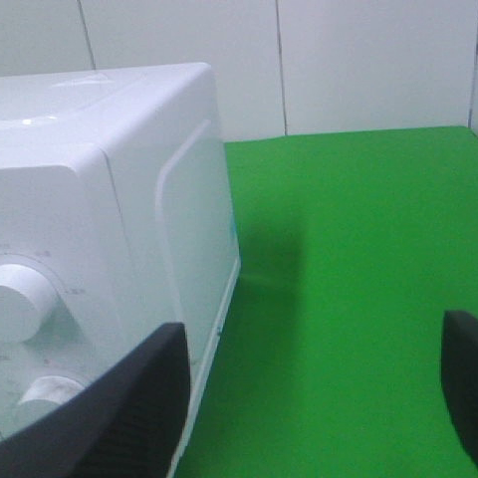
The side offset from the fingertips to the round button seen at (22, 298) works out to one hundred thirty-three millimetres to the left.
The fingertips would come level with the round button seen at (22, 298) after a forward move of one hundred ten millimetres.
